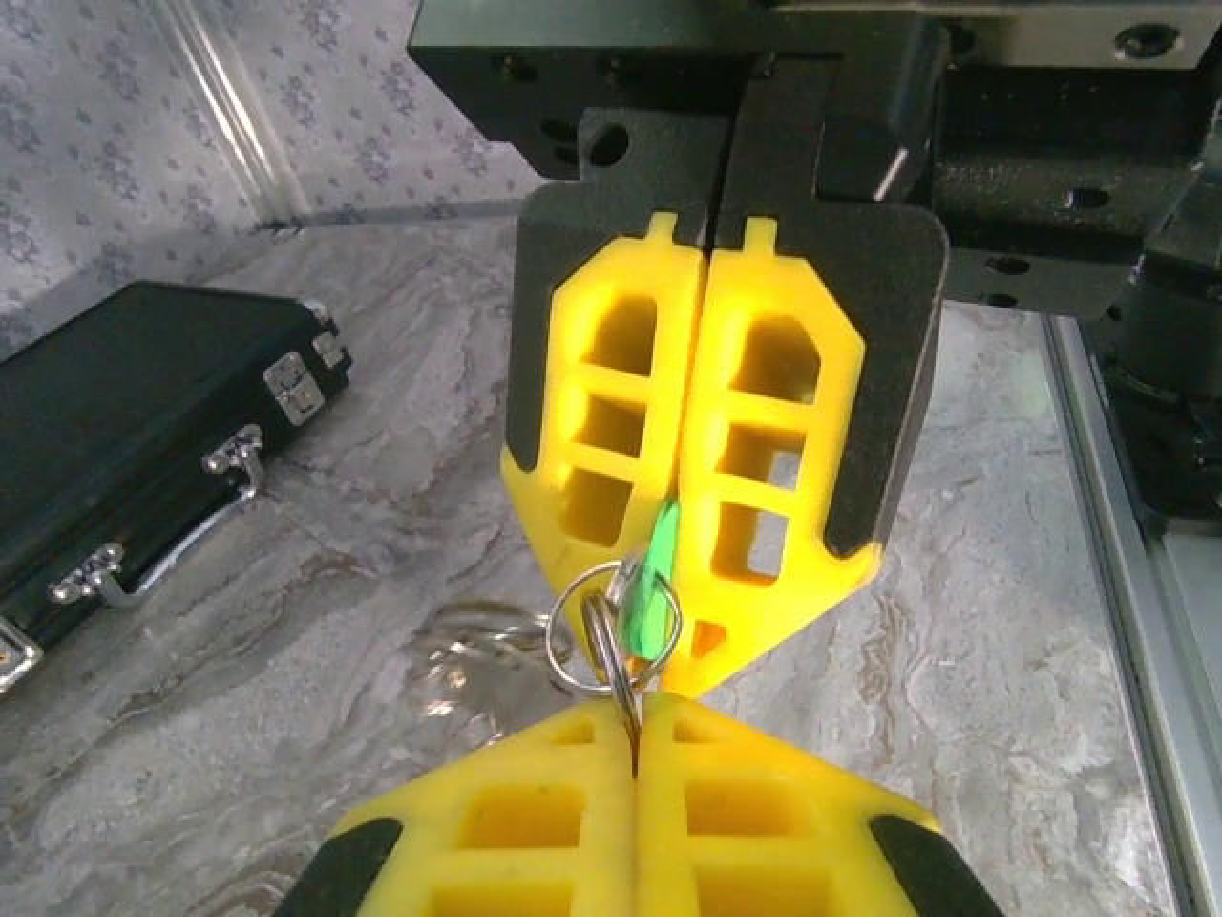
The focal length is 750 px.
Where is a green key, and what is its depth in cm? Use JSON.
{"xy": [646, 602], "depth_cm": 9.7}
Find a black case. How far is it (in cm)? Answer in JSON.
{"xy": [146, 415], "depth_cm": 39.7}
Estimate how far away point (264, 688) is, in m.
0.34
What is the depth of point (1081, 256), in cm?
10.8
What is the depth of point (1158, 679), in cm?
27.1
